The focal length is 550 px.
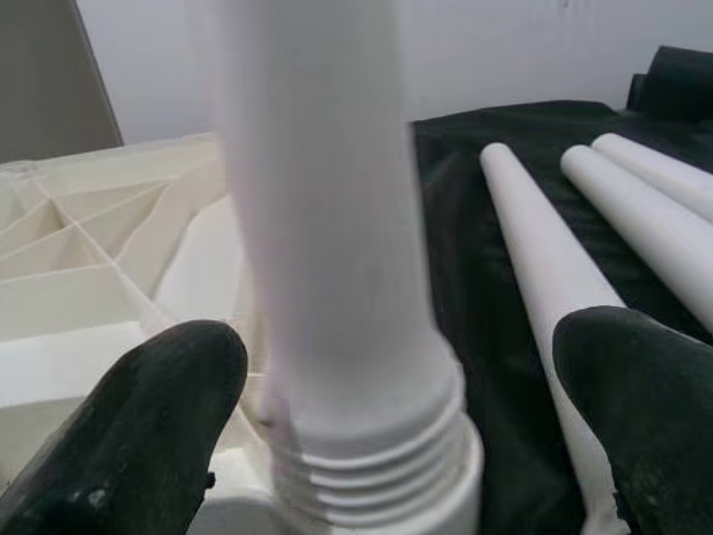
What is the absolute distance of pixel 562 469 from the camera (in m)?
0.150

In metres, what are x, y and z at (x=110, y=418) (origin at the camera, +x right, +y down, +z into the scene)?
(-0.029, 0.018, 0.063)

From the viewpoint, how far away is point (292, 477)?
4.72 inches

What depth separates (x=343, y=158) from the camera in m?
0.091

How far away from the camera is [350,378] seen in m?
0.109

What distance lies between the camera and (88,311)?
0.856ft

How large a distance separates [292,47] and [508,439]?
0.130 metres

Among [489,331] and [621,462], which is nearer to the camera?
[621,462]

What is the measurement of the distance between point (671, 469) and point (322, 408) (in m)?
0.064

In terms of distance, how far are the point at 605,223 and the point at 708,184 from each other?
51 mm

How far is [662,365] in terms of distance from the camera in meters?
0.073

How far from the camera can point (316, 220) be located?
0.095 meters

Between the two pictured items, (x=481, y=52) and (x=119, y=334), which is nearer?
(x=119, y=334)

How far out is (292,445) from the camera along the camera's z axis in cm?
11.7

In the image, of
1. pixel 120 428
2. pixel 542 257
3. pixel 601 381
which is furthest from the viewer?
pixel 542 257

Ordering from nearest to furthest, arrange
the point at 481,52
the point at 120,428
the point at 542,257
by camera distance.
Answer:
the point at 120,428, the point at 542,257, the point at 481,52

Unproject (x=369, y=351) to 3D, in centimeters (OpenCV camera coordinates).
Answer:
(0.3, 1.7, 10.8)

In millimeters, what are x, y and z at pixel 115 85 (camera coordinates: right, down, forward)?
(-284, -214, 651)

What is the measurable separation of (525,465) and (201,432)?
0.106 metres

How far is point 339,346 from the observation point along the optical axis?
10.7cm

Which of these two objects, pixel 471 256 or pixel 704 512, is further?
pixel 471 256

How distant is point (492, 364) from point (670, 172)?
180 mm
